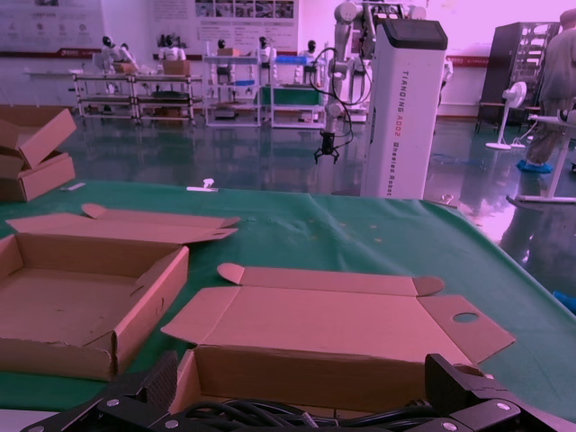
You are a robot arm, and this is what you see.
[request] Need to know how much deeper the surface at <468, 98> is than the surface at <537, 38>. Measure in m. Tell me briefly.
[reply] 0.77 metres more distance.
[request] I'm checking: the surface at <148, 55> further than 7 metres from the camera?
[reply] No.
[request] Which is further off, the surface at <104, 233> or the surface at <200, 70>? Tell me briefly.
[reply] The surface at <200, 70> is further.
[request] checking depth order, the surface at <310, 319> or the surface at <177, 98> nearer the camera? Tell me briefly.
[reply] The surface at <310, 319>.
